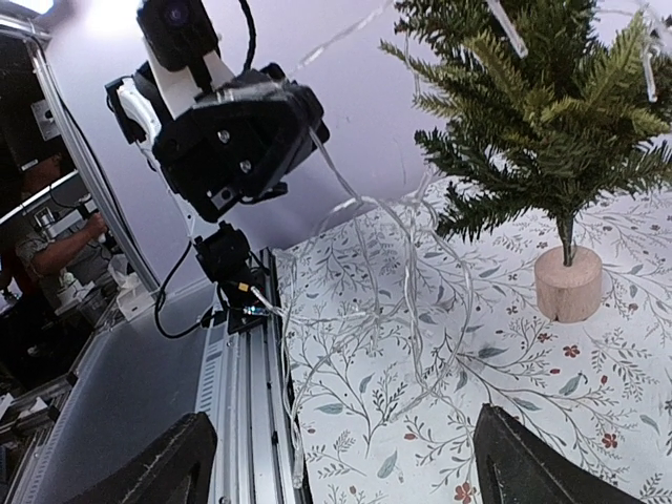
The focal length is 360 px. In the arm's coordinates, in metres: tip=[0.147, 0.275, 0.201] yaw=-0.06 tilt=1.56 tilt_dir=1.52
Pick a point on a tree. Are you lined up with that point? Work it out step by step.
Tree: pixel (551, 128)
Where the gripper would land if lowered straight down: below the image
Error right in the image ≈ 0.155 m
Error up in the image ≈ 0.147 m
Image right, in the arm's axes = (cos(yaw), sin(yaw)) = (cos(-0.06), sin(-0.06)) = (0.998, -0.060)
Image up, in the arm's axes = (-sin(yaw), cos(yaw)) = (0.060, 0.998)
Move = error right × image right + error up × image up = 0.155 × (0.998, -0.060) + 0.147 × (0.060, 0.998) = (0.164, 0.137) m
Goal = tip + move = (0.147, 0.275) + (0.164, 0.137) = (0.311, 0.412) m
Distance to move = √(0.164² + 0.137²) = 0.214 m
Lined up (within 0.02 m)? 0.214 ≥ 0.02, so no
